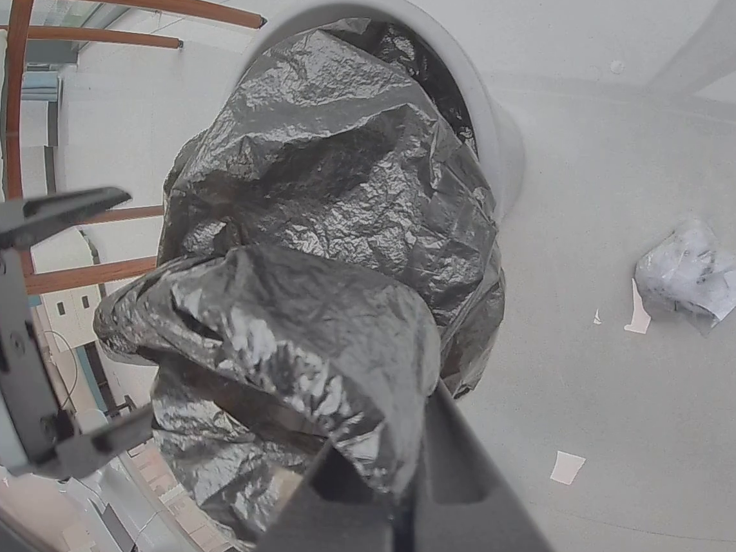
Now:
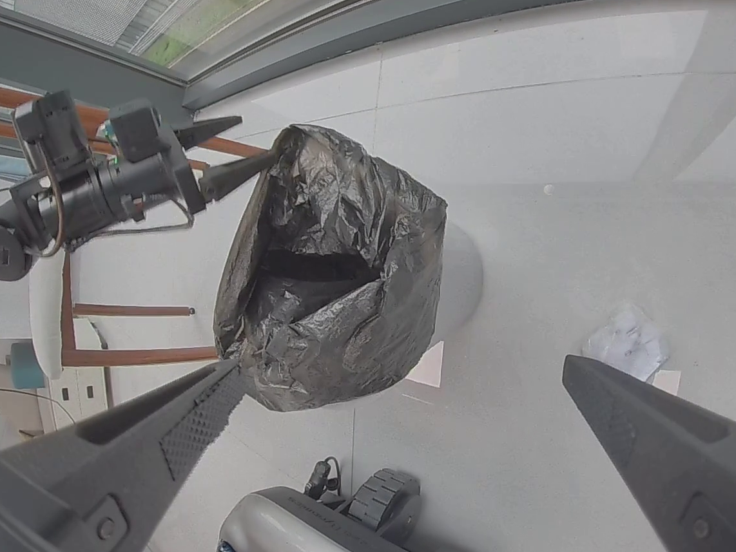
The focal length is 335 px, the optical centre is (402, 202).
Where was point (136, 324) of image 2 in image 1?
[128, 229]
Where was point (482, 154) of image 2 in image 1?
[530, 13]
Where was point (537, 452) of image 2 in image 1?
[565, 374]
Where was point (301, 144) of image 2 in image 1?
moved
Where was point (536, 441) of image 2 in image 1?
[565, 362]
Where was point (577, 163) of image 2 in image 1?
[652, 39]
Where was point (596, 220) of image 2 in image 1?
[670, 112]
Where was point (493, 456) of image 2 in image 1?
[514, 374]
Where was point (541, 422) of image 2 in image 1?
[574, 343]
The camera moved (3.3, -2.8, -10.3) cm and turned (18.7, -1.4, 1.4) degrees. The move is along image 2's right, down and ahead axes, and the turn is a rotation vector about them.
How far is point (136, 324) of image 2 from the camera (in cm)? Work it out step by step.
In image 1: (128, 229)
Lens distortion: too large to triangulate
Depth ≈ 113.2 cm
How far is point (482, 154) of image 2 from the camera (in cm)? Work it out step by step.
In image 1: (530, 13)
Lens distortion: too large to triangulate
Depth ≈ 49.0 cm
